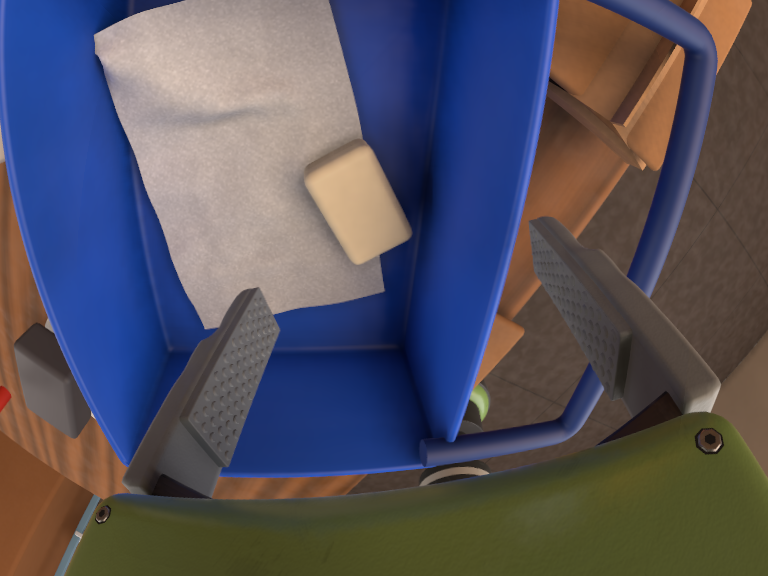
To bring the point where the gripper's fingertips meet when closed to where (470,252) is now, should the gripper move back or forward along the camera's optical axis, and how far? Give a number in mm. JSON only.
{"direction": "forward", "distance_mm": 50}

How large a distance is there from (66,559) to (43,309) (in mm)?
1386

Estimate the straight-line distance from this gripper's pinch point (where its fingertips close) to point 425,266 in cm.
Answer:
13.1

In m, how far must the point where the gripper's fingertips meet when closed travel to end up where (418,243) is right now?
0.146

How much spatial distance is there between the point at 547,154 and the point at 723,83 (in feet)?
4.139

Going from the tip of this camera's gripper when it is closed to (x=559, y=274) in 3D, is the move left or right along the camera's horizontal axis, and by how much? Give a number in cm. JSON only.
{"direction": "right", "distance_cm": 4.9}

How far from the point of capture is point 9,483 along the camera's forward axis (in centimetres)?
81.6

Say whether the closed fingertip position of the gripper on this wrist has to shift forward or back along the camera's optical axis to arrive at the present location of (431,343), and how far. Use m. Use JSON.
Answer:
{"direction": "forward", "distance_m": 0.116}

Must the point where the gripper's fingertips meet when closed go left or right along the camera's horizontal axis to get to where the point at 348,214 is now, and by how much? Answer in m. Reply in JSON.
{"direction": "left", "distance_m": 0.026}

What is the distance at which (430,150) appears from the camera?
0.253 m

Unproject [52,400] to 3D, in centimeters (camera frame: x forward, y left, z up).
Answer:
(32.1, 37.9, -12.9)

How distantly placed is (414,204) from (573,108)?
12.8cm

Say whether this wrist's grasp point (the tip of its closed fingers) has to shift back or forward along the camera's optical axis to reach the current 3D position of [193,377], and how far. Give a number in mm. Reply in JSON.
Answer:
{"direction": "back", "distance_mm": 43}

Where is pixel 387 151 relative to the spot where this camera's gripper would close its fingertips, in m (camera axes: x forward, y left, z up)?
(0.105, 0.002, 0.088)

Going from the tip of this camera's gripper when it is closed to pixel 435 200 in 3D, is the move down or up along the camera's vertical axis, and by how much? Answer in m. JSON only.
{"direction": "up", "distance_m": 0.054}

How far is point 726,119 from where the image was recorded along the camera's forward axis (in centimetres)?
86.6

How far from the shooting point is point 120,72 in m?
0.158

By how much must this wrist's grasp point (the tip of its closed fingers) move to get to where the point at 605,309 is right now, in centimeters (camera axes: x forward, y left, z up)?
(-6.5, -4.7, -0.8)

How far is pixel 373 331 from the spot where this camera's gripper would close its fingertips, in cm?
18.6

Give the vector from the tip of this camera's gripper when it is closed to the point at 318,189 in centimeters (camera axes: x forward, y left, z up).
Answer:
(7.4, 4.2, 5.4)
